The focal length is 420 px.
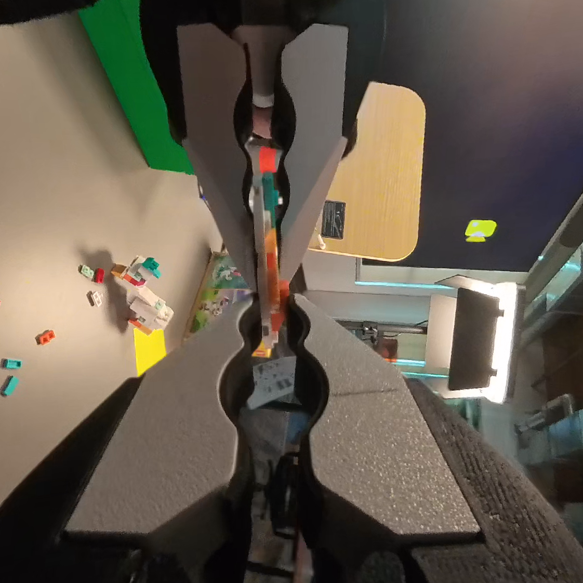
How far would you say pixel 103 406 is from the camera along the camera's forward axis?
3.32 inches

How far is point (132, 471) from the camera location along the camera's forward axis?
0.07 m

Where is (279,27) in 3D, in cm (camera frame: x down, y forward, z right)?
(-10.6, 18.4, -0.6)

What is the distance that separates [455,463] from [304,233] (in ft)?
0.37

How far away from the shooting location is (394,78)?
1.66m

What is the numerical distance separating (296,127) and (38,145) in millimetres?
319

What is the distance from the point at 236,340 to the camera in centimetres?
10.7

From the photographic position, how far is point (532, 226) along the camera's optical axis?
223.1 cm

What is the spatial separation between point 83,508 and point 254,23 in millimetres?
187

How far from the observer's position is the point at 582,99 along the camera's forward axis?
64.79 inches

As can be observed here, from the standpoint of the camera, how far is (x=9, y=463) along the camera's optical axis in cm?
34.3

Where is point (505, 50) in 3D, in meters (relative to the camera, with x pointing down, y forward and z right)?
(-0.791, 1.534, 0.709)

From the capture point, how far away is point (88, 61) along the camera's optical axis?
447 millimetres

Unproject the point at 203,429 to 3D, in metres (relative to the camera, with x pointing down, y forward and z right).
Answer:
(0.028, 0.079, -0.018)

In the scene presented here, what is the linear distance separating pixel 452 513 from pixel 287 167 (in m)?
0.13

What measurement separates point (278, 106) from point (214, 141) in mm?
35

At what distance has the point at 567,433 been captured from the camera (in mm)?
3721
